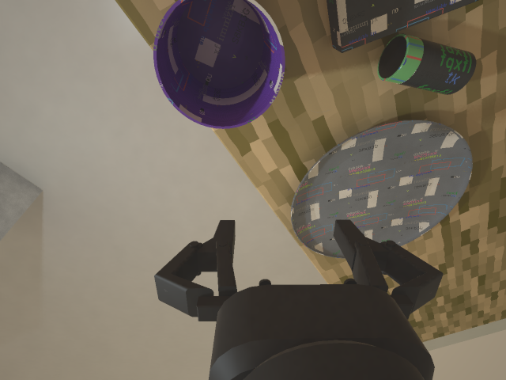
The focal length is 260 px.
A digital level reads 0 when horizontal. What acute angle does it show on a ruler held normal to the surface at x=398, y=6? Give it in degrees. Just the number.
90

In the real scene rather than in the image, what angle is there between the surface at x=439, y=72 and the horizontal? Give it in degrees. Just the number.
0

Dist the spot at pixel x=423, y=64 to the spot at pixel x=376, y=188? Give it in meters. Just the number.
0.148

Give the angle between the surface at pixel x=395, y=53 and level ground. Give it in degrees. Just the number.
90

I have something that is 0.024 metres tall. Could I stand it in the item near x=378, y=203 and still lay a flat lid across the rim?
No

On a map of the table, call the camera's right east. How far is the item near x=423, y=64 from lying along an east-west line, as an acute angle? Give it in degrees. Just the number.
12

